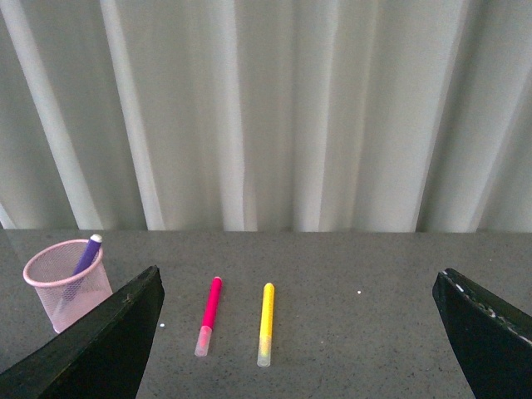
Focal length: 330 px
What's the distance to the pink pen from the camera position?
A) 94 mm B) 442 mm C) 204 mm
B) 442 mm
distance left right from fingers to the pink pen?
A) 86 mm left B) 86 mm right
A) 86 mm left
